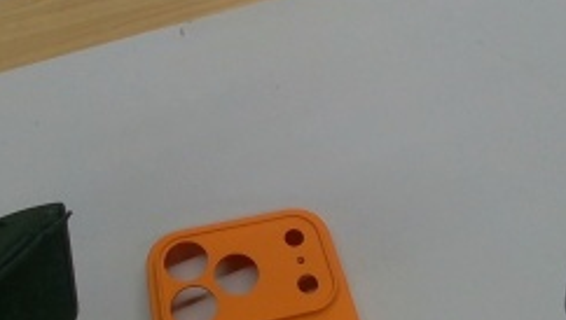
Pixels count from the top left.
Q: Please determine how far apart the point at [209, 255] and the point at [363, 80] are. (in mm) Return JSON.
A: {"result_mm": 132}
Q: Depth estimate for the point at [471, 115], please. (in mm) Return JSON.
A: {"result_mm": 263}
Q: depth from camera for the point at [370, 101]
(in mm) Return JSON.
A: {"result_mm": 266}
